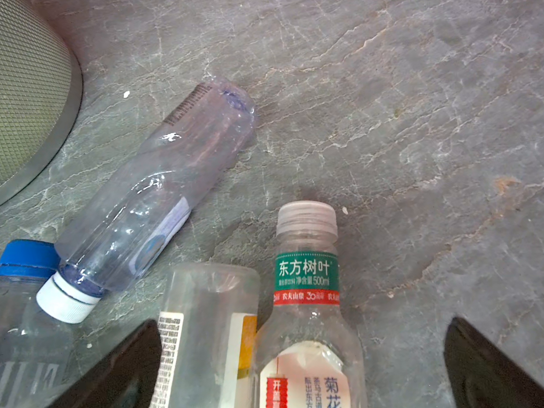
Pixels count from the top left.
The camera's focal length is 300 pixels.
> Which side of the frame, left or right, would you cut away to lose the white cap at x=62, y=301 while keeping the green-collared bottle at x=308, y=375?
left
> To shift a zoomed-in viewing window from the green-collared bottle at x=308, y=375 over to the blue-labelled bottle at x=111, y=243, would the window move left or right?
left
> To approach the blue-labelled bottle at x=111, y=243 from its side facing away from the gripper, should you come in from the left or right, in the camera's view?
left
